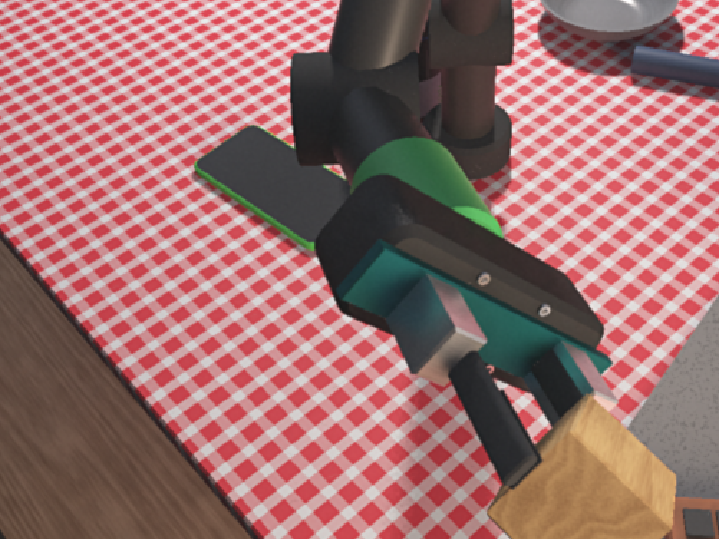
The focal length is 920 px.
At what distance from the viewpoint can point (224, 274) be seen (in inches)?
27.84

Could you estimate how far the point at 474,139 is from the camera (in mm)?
734

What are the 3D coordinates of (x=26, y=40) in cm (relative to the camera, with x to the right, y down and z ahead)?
(-33.1, -22.8, 92.7)

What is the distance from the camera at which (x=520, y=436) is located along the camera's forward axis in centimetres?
26.4

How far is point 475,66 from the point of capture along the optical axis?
68.1 centimetres

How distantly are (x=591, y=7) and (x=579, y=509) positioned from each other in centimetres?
73.3

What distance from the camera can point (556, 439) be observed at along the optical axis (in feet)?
0.877

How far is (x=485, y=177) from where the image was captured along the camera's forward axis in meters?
0.749

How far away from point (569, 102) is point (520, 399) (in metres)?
0.316

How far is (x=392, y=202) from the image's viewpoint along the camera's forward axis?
310 millimetres

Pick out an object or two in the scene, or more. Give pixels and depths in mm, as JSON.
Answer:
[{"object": "phone", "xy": [274, 182], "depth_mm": 757}, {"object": "block", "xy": [587, 502], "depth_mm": 258}]

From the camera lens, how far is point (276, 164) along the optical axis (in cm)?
77.1

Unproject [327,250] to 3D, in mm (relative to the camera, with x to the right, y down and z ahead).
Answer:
(-11, -7, 324)
